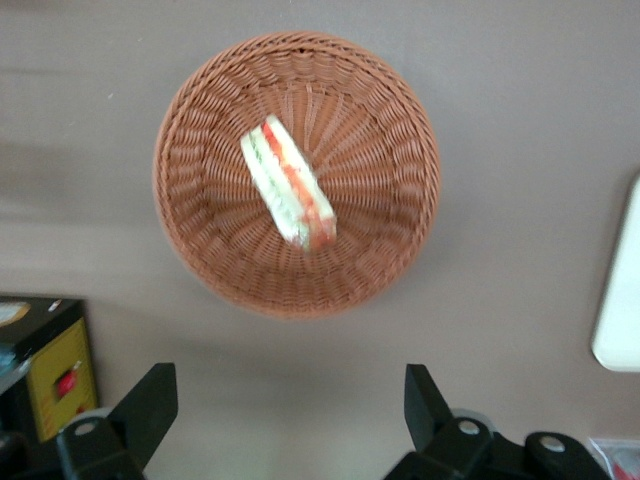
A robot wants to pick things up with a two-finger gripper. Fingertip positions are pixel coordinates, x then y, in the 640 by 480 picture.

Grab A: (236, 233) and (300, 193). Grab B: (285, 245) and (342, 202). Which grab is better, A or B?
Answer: B

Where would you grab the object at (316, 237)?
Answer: [[272, 224], [324, 181]]

